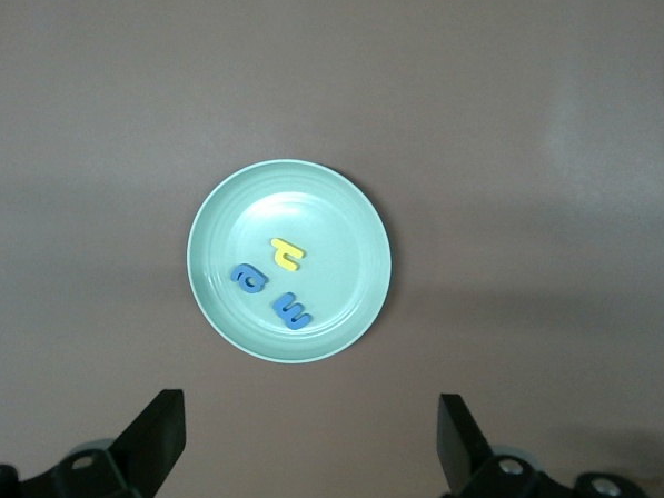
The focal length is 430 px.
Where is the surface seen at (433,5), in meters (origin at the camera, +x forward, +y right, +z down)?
(0.392, 0.093, -0.224)

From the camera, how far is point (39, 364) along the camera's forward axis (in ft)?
1.604

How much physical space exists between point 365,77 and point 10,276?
437mm

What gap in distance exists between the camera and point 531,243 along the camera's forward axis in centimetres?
41.3

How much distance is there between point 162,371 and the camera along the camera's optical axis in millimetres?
474

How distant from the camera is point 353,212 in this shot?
16.38 inches

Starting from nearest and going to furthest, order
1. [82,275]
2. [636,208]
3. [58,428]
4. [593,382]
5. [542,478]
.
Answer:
[542,478]
[636,208]
[593,382]
[82,275]
[58,428]

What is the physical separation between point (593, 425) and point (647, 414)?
53mm

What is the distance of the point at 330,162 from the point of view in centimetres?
42.2

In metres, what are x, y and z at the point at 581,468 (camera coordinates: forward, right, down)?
(0.441, 0.260, 0.230)

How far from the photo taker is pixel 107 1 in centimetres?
42.4

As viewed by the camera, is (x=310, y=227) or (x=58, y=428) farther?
(x=58, y=428)

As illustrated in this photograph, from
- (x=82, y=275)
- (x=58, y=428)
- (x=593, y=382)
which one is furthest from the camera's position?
(x=58, y=428)

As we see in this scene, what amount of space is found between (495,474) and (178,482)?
496mm

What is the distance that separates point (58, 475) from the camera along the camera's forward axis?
10.0 centimetres

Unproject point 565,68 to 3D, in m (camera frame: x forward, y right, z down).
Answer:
(0.388, 0.213, -0.165)

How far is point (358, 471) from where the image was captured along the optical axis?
467 mm

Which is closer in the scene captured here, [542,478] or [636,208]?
[542,478]

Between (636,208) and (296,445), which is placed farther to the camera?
(296,445)

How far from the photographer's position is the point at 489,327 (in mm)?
429

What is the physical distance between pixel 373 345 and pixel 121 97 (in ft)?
1.175

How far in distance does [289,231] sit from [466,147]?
0.620ft

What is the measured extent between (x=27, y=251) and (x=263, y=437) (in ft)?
1.074
